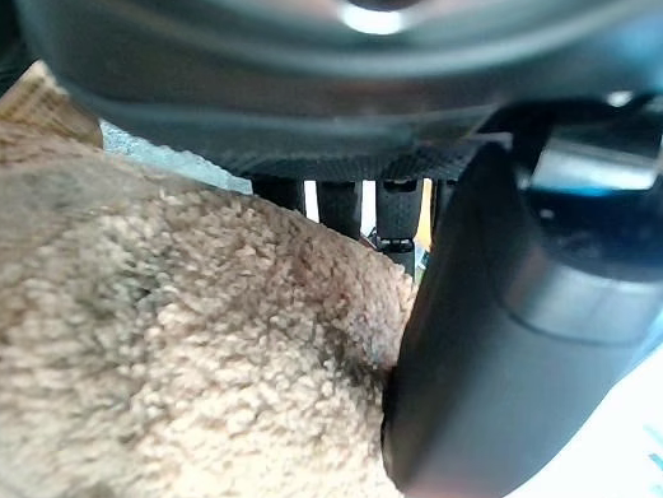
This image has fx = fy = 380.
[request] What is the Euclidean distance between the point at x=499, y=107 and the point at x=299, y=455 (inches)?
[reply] 2.9 in
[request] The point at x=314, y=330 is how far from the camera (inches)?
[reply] 3.3 in
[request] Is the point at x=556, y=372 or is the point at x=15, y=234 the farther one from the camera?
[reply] the point at x=15, y=234
